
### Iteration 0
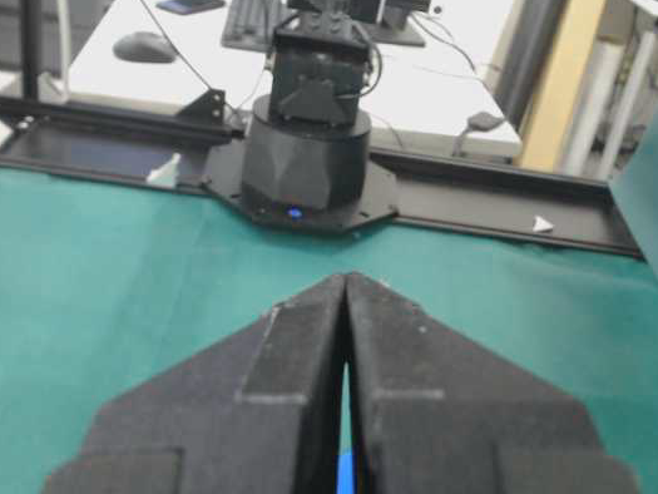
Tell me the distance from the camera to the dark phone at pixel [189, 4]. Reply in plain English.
Roughly 141.7 cm.

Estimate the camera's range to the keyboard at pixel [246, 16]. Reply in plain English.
I'd say 139.2 cm.

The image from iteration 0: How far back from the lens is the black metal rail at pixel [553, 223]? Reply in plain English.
Approximately 86.2 cm.


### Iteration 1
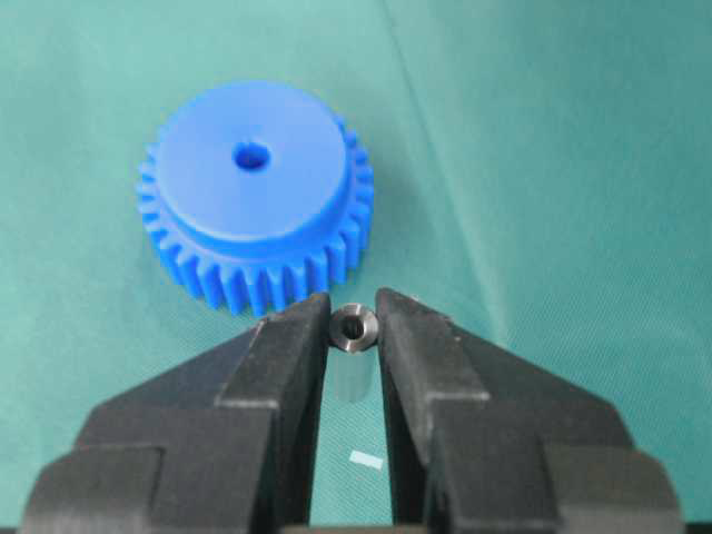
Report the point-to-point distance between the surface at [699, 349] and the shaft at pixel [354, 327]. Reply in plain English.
Close to 17.0 cm.

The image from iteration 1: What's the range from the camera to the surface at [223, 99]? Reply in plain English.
The surface at [223, 99] sits about 26.5 cm away.

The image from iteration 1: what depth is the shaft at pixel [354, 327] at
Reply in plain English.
The shaft at pixel [354, 327] sits about 16.1 cm away.

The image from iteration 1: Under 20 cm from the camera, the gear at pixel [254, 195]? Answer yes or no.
No.

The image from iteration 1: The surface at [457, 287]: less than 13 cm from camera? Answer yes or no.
No.

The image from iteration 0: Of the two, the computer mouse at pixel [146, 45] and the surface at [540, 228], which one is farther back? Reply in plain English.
That would be the computer mouse at pixel [146, 45].

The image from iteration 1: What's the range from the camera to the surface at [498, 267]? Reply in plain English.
I'd say 28.2 cm.

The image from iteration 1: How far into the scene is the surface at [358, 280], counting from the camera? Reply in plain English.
Looks like 27.8 cm.

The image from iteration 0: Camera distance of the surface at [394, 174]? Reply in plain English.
Somewhere near 87.1 cm.

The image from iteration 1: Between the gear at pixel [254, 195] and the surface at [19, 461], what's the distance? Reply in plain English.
Roughly 12.1 cm in a straight line.

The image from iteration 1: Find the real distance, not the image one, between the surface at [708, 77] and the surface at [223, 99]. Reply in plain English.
I'd say 21.7 cm.

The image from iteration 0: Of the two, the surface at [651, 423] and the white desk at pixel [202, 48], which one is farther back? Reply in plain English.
Looks like the white desk at pixel [202, 48].

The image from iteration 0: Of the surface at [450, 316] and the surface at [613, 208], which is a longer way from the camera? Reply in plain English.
The more distant is the surface at [613, 208].

